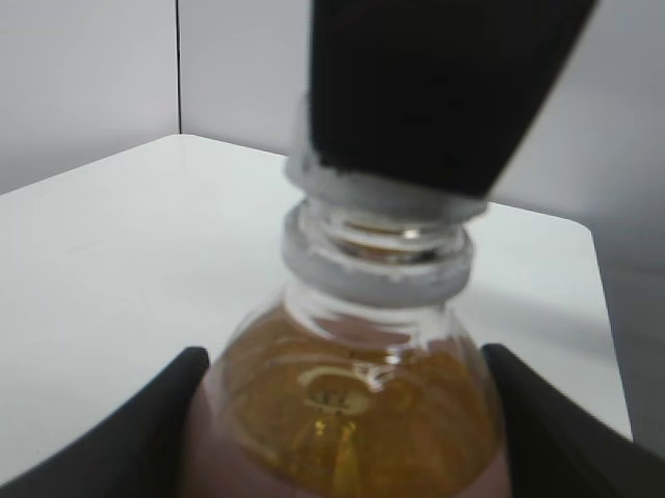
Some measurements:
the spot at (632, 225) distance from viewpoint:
0.589 meters.
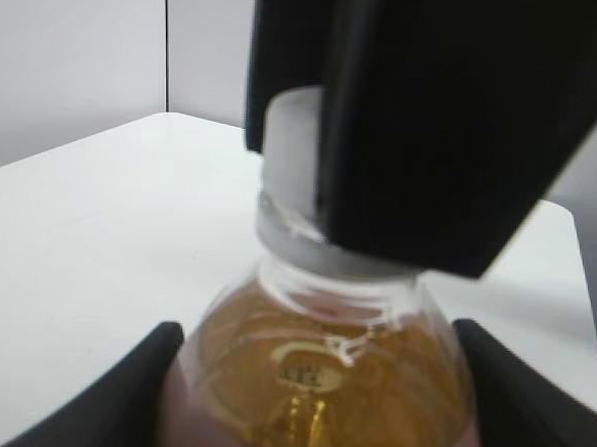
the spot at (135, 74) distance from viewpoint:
0.698 meters.
